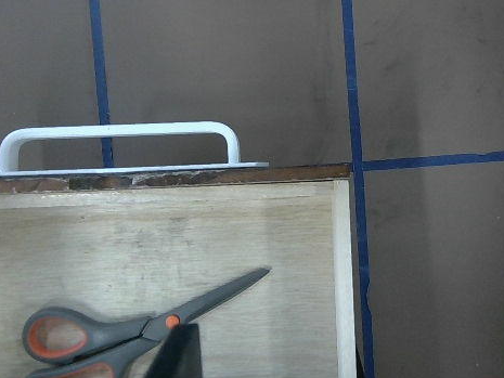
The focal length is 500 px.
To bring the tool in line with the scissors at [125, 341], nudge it left.
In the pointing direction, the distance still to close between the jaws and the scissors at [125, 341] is 0.208 meters.
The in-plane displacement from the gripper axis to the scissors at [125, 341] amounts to 0.153 meters left and 0.107 meters down.
